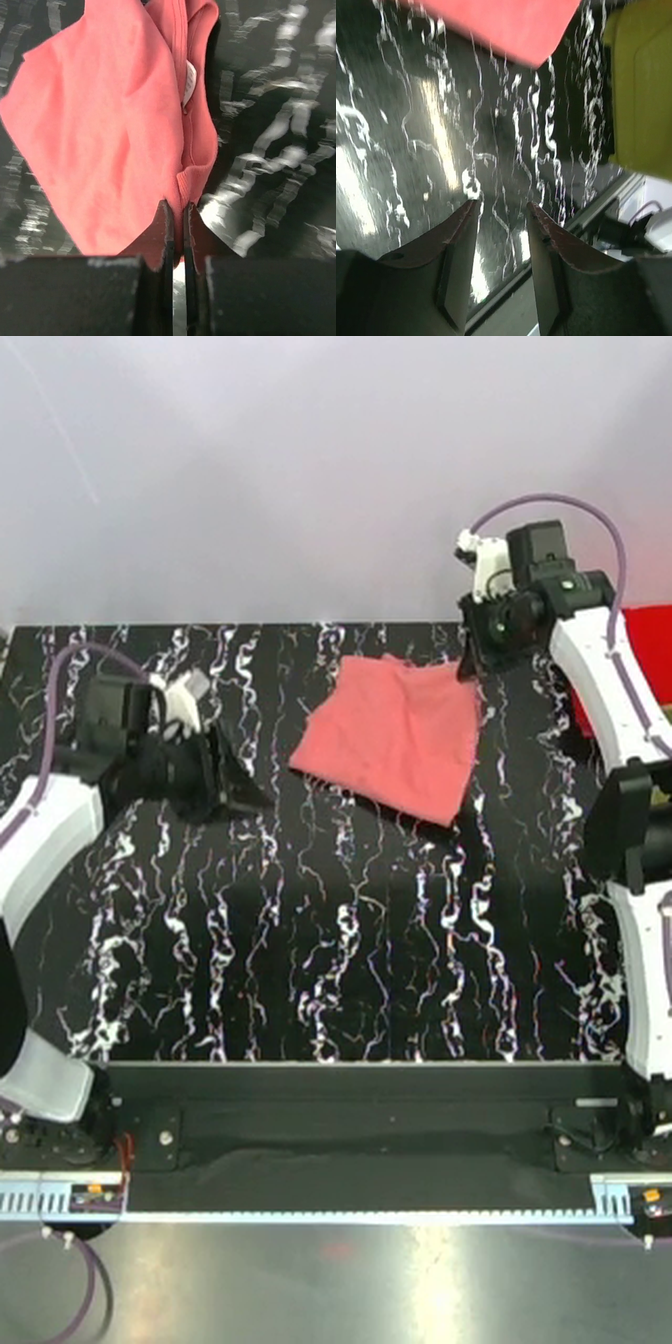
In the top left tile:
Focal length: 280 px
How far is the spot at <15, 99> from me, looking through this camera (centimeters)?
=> 29.8 cm
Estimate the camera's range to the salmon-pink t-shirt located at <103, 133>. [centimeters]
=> 26.2 cm
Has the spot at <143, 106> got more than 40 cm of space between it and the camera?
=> no
